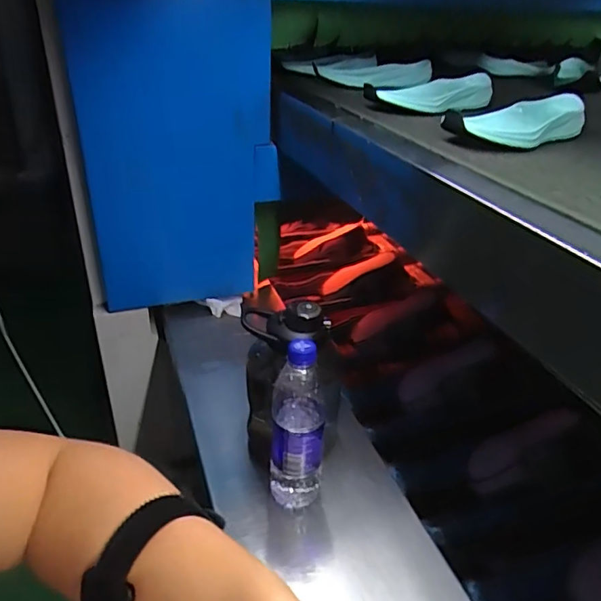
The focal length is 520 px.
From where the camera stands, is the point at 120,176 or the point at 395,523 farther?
the point at 120,176

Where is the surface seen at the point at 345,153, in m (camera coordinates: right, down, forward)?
(0.056, -0.182, 0.646)

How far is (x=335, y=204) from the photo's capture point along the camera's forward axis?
1004mm

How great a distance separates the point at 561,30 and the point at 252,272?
0.834m

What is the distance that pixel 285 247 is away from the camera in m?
1.432

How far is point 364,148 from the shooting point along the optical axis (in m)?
0.576

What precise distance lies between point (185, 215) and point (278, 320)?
50.7 centimetres

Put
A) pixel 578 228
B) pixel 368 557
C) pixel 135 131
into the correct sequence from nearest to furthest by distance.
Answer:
pixel 578 228 < pixel 368 557 < pixel 135 131

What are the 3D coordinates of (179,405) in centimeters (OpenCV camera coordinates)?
(-27.7, 24.0, 120.2)

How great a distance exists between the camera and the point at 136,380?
1176mm

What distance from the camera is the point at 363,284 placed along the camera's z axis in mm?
1212

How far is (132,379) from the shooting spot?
117.0cm

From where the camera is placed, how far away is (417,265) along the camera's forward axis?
1.318 metres

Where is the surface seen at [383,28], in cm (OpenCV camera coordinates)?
(15.3, -49.8, 95.3)

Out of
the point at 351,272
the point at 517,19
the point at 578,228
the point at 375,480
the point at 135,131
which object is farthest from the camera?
the point at 351,272

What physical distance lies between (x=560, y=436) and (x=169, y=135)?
0.757 meters

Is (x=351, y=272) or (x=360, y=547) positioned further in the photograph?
(x=351, y=272)

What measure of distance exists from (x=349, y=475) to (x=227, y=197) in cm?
58.6

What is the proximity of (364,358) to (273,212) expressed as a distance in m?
0.352

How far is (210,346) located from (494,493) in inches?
20.89

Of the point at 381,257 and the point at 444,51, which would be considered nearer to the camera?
the point at 444,51

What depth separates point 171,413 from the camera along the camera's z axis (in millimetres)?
1218

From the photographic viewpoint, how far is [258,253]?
119.8 cm
